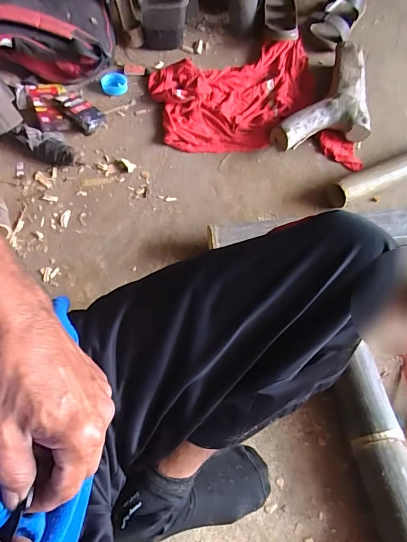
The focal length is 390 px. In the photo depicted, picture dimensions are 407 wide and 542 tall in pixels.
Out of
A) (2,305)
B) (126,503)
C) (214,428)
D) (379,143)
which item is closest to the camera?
(2,305)

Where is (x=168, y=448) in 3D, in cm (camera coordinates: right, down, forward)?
(-3.4, 17.0, 37.9)

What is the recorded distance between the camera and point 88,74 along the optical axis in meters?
0.85

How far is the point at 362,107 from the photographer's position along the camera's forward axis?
771 millimetres

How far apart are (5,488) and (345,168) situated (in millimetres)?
763

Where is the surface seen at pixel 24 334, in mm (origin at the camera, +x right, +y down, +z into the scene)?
(-120, 43, 266)

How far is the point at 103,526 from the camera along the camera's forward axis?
34.7 centimetres

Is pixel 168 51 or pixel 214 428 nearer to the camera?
pixel 214 428

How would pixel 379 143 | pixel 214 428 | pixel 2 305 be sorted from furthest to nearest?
pixel 379 143 → pixel 214 428 → pixel 2 305

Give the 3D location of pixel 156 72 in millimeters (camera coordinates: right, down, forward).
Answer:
(-105, -446, 883)

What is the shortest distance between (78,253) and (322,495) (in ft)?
1.77

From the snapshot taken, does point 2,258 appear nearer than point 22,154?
Yes

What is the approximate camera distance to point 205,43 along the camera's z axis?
92.3cm

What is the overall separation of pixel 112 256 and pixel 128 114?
0.35 metres

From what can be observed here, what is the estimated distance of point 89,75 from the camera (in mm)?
855

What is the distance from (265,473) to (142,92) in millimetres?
777

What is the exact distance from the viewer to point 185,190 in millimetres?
789

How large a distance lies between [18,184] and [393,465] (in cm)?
77.4

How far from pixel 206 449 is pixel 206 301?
0.18m

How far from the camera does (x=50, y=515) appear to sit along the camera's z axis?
0.976 feet

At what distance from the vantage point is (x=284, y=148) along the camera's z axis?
0.78 meters

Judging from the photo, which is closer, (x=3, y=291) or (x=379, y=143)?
(x=3, y=291)

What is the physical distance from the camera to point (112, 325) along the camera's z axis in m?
0.36
